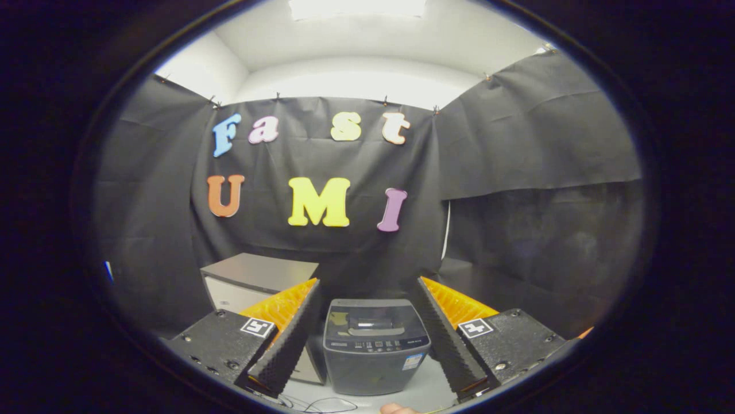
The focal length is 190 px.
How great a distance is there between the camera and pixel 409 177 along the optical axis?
43.64 inches

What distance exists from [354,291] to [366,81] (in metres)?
1.728

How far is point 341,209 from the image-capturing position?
1.016 meters

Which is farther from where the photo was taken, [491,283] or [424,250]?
[424,250]

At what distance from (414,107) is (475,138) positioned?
586 millimetres

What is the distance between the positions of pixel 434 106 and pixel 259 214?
1.464m

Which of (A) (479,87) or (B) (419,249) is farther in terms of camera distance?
(B) (419,249)

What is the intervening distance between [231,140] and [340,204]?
36.99 inches

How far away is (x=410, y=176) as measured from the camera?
110.7 centimetres

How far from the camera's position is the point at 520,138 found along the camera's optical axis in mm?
485

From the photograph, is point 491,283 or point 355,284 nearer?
point 491,283

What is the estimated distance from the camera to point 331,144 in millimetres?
1010

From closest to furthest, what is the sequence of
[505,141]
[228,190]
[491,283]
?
[505,141] < [491,283] < [228,190]

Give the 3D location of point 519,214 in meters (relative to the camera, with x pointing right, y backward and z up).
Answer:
(0.617, -0.591, -0.026)

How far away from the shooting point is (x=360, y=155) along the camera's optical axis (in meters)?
1.048

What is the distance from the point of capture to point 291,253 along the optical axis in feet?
3.344

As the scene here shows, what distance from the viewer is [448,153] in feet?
3.247

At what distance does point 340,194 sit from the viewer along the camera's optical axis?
1.012m

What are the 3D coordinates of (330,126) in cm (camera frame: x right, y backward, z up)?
(-25.9, -100.8, 58.5)

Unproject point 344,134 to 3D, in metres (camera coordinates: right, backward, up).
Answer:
(-0.172, -1.026, 0.516)

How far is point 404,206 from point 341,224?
39.5cm

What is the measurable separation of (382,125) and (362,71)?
24.49 inches

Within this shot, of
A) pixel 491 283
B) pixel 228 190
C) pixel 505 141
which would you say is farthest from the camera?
pixel 228 190
